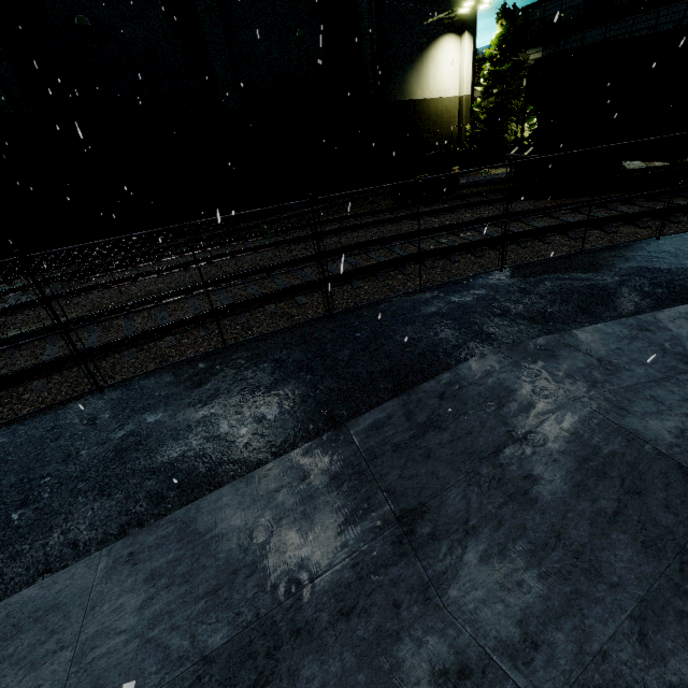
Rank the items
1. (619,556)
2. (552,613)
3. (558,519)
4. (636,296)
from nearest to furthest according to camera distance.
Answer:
(552,613)
(619,556)
(558,519)
(636,296)

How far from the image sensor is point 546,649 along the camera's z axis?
1.95 m

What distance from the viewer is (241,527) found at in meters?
2.86

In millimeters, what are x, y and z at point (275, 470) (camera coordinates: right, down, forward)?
(-661, 1223, 3330)

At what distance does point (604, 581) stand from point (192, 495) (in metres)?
3.48

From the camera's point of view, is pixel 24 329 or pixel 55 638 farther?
pixel 24 329

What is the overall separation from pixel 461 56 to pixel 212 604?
113ft

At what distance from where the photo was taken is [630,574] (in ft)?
7.22

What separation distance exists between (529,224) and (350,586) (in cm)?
1061

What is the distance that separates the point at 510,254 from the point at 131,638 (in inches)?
351

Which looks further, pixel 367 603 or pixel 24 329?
pixel 24 329

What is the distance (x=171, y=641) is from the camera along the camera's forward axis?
7.30ft

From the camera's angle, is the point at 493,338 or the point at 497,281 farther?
the point at 497,281

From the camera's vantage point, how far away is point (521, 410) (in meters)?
3.58

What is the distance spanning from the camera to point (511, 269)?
751 cm

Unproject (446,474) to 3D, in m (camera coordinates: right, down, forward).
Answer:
(0.90, 1.15, 3.03)

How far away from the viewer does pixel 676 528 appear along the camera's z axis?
7.88 ft

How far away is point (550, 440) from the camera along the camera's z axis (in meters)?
3.20

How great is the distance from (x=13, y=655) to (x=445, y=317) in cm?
597

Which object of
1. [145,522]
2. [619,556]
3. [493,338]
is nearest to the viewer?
[619,556]

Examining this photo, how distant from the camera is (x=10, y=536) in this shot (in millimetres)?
3287

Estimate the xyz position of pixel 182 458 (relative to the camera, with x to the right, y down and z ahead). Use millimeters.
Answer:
(-1821, 1288, 3871)

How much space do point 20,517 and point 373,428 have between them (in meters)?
3.68
